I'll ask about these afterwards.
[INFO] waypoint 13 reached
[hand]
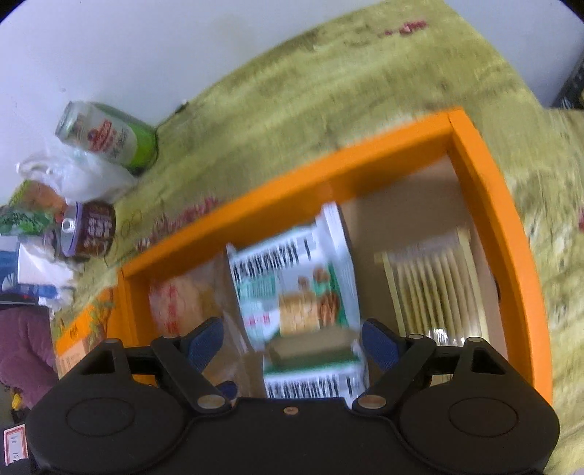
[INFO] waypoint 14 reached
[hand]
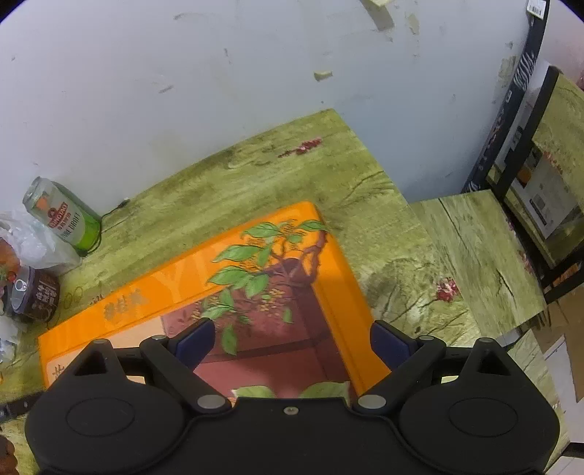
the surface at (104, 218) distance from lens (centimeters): 42.7
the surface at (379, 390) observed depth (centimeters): 6.0
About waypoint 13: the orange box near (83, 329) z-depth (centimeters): 37.4
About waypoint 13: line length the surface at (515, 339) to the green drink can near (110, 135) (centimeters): 48.9
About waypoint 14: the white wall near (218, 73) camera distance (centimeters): 30.4
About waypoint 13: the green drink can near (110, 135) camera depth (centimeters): 29.1
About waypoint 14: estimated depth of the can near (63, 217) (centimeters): 32.7
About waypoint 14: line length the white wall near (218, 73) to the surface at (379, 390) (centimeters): 39.3
